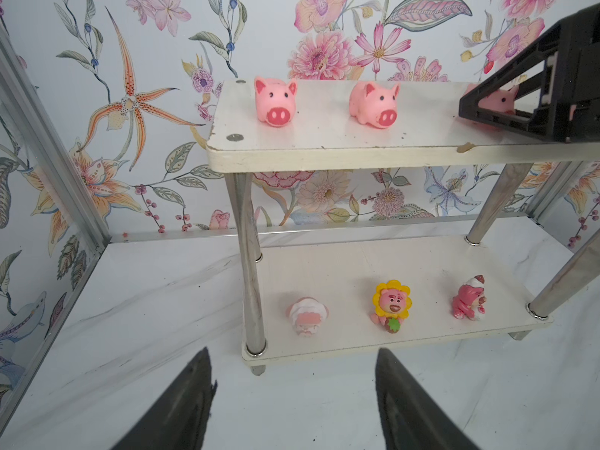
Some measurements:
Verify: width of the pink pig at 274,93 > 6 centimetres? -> No.
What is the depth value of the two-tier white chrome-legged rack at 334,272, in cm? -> Approximately 45.9 centimetres.
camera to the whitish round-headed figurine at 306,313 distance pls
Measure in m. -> Estimated at 0.338 metres.
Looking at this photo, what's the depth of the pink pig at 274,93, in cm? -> Maybe 18.6 centimetres.
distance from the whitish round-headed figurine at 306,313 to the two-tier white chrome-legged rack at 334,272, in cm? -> Around 13.6 centimetres, point to point.
